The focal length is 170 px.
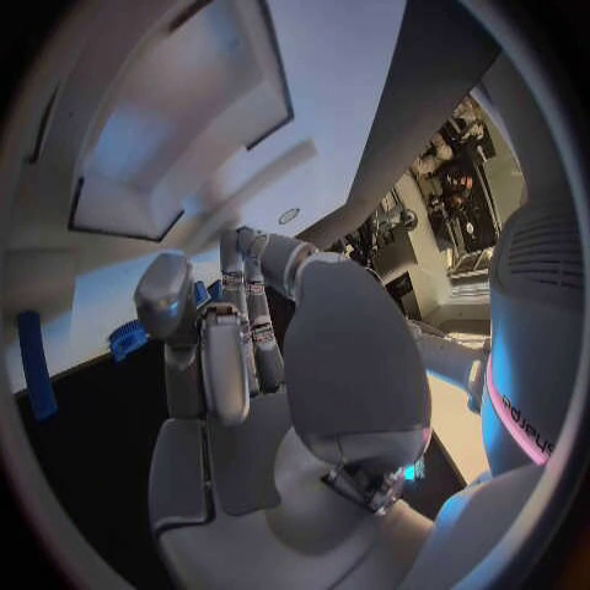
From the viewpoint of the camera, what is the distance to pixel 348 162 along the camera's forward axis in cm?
12.3

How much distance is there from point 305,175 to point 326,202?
0.081 m

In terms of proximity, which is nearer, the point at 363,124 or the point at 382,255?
the point at 363,124

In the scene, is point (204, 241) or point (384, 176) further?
point (384, 176)

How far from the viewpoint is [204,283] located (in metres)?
0.177

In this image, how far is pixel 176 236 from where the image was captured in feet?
0.281

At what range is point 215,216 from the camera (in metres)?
0.093

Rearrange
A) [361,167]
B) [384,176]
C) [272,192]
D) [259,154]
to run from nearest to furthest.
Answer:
[259,154] → [272,192] → [361,167] → [384,176]

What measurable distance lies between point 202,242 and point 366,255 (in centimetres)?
73.4

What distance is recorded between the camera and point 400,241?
1332 mm

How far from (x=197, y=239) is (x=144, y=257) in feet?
0.123

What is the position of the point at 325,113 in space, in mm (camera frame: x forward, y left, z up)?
(65, -18, 75)

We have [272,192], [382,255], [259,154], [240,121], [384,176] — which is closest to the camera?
[240,121]

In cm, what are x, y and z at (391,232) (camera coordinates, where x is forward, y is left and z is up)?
(137.8, -97.5, 47.6)

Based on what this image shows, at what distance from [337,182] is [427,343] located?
44.4cm

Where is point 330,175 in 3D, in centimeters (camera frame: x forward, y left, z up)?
(12.7, -3.5, 8.3)

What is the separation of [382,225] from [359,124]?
1544 mm

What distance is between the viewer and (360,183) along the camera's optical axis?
7.31 inches

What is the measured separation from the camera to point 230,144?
0.043m

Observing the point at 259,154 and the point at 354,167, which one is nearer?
the point at 259,154

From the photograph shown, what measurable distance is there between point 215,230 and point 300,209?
9.0cm

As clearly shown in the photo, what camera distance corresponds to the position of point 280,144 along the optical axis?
0.237 ft

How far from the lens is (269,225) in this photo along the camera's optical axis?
0.150m
